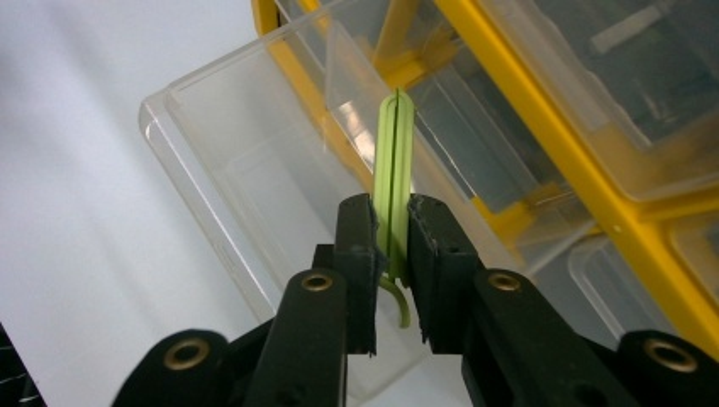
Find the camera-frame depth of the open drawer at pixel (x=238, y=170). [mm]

Around 317 millimeters.

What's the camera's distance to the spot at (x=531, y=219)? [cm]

Estimated at 19.9 centimeters.

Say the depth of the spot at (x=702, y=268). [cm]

The camera is 10.7 centimeters from the spot at (x=702, y=268).

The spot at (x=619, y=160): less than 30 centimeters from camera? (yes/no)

yes

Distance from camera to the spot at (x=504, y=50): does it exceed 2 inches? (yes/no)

yes

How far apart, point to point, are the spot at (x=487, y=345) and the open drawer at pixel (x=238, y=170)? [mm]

About 285 millimeters, straight-line.

